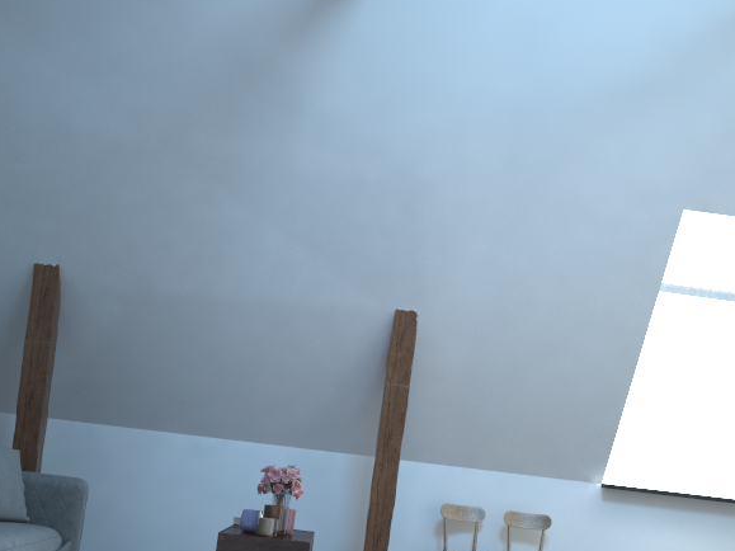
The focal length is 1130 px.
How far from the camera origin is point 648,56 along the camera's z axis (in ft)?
20.1

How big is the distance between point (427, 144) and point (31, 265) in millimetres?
2561

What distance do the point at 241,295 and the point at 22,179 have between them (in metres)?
1.44

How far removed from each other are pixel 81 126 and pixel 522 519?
377cm

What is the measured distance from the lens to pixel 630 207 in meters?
6.58

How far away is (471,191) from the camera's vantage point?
6598 millimetres

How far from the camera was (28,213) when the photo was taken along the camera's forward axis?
6.87m

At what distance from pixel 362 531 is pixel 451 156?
2.70 metres

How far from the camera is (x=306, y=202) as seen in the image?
671 centimetres

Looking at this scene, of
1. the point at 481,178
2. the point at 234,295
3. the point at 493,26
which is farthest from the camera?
the point at 234,295

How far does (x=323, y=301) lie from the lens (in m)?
7.05

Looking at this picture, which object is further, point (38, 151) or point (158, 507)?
point (158, 507)

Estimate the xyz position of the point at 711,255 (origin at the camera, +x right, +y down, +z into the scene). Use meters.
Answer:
(2.37, -0.14, 7.63)

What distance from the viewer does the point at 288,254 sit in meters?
6.89

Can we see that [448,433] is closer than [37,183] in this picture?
No

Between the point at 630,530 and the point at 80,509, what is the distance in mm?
3645

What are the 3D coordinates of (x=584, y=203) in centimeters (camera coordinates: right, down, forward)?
(128, -42, 659)

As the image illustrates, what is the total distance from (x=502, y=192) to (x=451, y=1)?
1157 millimetres

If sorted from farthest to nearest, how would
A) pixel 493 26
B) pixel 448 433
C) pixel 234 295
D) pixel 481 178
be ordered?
pixel 448 433, pixel 234 295, pixel 481 178, pixel 493 26

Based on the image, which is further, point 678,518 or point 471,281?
point 678,518

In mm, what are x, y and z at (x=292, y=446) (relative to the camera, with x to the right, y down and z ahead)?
(-508, 1163, 7658)

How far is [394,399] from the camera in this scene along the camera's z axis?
704cm

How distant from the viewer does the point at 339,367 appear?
730 centimetres
